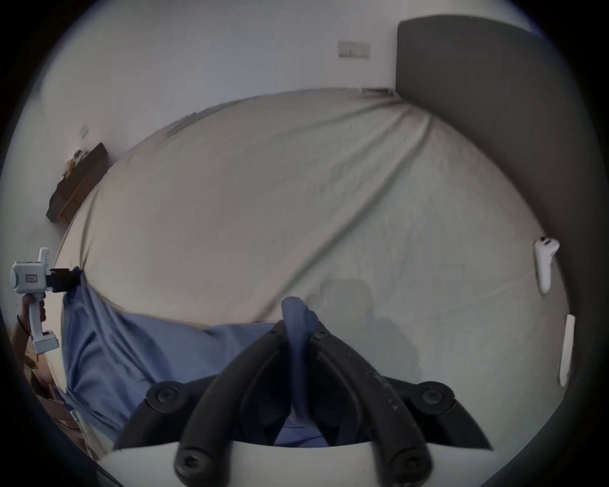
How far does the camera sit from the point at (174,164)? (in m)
Approx. 0.392 m
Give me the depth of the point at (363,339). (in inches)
Approx. 5.7 in
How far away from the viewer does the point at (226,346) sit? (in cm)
Approx. 14.1 cm
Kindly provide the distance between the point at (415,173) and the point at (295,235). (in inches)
Approx. 9.7 in
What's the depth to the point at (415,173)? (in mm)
Approx. 270 mm
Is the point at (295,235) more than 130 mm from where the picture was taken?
Yep
